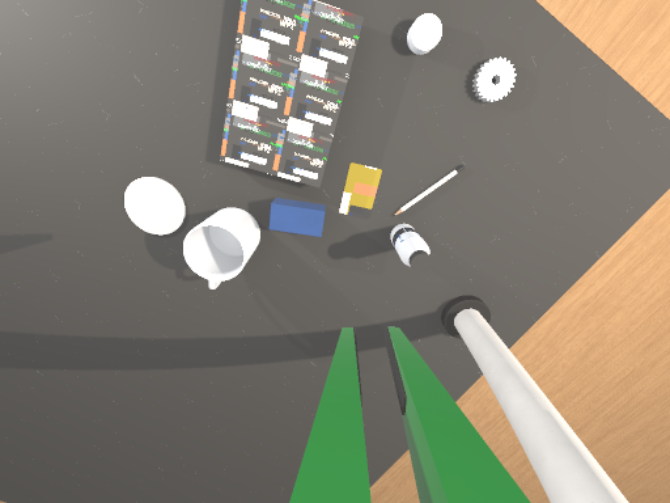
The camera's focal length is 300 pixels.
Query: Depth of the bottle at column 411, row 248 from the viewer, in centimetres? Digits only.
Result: 44.6
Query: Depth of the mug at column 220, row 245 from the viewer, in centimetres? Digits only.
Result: 54.4
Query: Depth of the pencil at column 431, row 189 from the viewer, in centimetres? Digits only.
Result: 50.7
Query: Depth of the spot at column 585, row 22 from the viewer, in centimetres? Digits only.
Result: 113.8
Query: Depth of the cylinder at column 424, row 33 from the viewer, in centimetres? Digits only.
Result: 41.2
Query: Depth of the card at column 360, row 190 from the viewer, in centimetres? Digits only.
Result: 51.3
